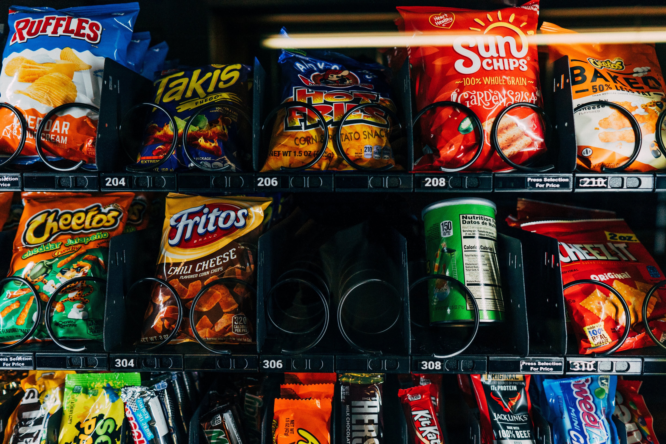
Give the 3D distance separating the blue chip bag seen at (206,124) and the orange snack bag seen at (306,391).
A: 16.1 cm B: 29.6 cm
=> B
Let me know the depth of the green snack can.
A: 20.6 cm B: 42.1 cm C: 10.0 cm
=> B
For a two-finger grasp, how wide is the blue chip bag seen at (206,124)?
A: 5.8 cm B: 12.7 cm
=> B
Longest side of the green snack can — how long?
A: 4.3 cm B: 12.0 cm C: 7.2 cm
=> B
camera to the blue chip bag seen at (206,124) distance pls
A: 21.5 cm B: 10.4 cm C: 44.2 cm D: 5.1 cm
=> C
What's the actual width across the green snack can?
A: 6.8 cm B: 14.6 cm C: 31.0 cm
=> A
